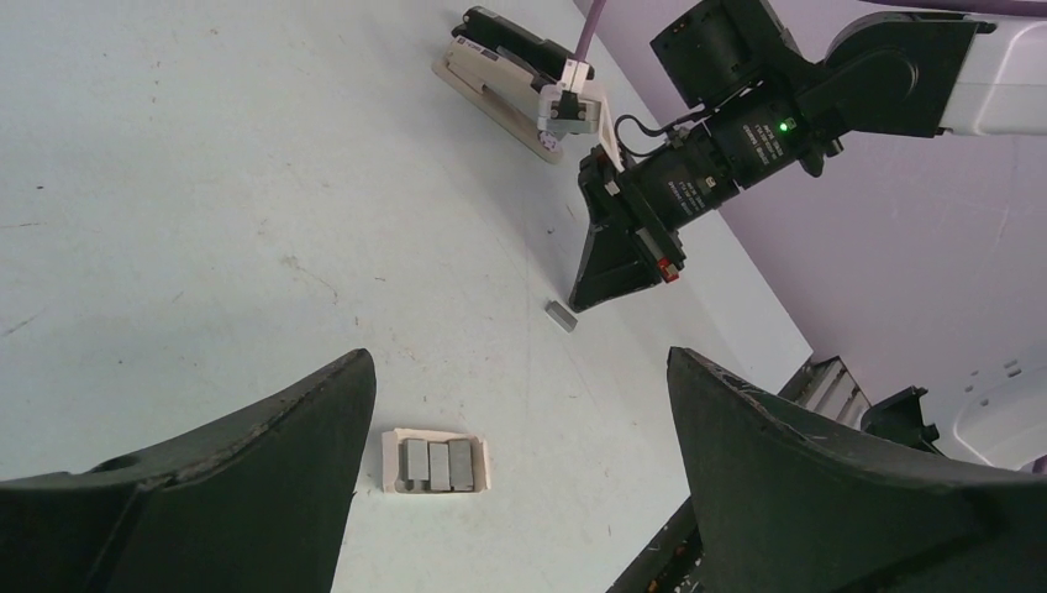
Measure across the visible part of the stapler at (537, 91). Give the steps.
Actual size ~ 10.2 cm
Opposite edges: (507, 130), (568, 52)
Size in pixels = sqrt((568 - 507)**2 + (130 - 52)**2) = 99 px
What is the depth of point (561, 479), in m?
0.354
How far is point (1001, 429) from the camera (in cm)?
36.1
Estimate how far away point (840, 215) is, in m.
0.692
